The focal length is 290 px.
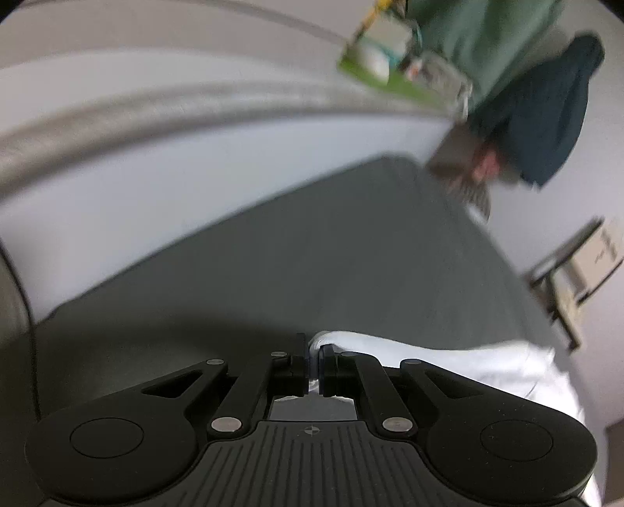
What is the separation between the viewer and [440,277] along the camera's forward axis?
1.302 feet

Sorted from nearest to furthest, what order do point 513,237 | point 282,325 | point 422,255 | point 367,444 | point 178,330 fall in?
point 367,444 → point 178,330 → point 282,325 → point 422,255 → point 513,237

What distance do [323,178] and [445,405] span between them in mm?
360

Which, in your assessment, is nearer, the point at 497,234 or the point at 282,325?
the point at 282,325

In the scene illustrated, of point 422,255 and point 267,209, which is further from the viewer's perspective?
point 422,255

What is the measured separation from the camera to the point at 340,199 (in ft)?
1.229

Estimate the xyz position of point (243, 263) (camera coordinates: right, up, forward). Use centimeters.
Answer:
(-6.1, 1.0, 25.0)

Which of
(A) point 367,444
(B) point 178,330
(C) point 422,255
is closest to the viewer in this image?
(A) point 367,444

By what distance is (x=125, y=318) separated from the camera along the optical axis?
0.172 metres

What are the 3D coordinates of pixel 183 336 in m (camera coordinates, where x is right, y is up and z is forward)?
(-0.090, -0.043, 0.188)

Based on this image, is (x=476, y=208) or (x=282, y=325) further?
(x=476, y=208)

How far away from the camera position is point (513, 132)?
3.037 feet

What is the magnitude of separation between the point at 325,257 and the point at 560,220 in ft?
5.578

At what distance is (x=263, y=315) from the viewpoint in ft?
0.760

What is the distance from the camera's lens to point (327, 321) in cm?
25.9

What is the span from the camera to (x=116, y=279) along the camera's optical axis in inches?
7.22

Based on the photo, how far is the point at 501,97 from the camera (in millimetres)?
872

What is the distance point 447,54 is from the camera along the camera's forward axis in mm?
845

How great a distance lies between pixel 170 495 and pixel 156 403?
30 millimetres

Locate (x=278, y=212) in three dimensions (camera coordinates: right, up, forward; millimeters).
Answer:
(-37, 66, 306)

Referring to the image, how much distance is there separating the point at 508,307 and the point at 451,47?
3.418 feet

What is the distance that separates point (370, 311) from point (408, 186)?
0.332 meters

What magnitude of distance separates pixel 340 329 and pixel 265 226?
0.123 meters
